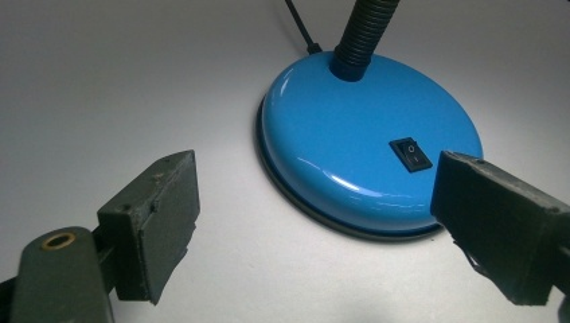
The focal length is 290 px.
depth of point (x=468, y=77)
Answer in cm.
It's roughly 26.1 centimeters from the lens.
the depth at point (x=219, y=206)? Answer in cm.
Maybe 15.1 centimeters.
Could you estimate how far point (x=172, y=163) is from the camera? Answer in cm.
8.4 centimeters.
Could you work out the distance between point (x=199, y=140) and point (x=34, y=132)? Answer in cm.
9.0 centimeters
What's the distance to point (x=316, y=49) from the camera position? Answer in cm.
Approximately 22.9 centimeters.
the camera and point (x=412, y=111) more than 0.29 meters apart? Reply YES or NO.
NO.
